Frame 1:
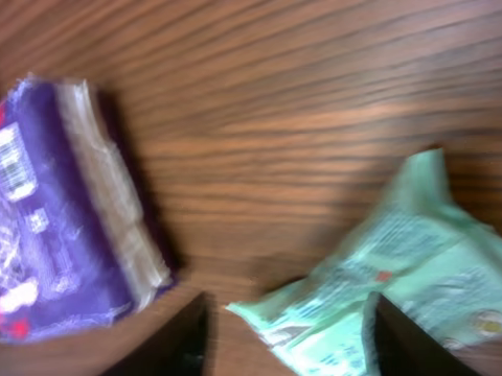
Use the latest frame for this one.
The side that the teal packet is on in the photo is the right.
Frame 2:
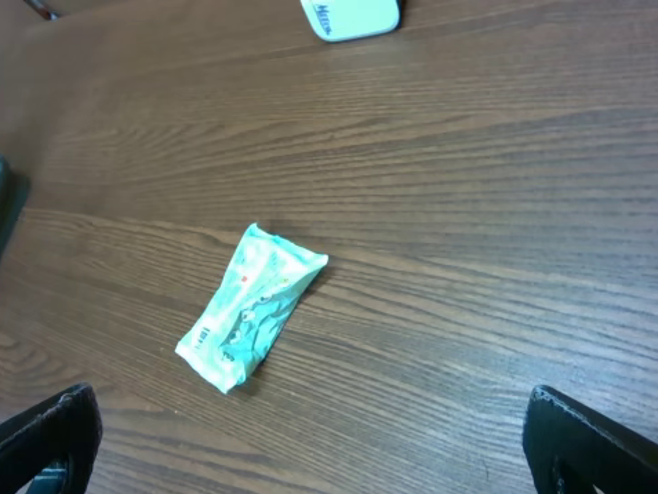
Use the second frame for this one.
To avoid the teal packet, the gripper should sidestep right.
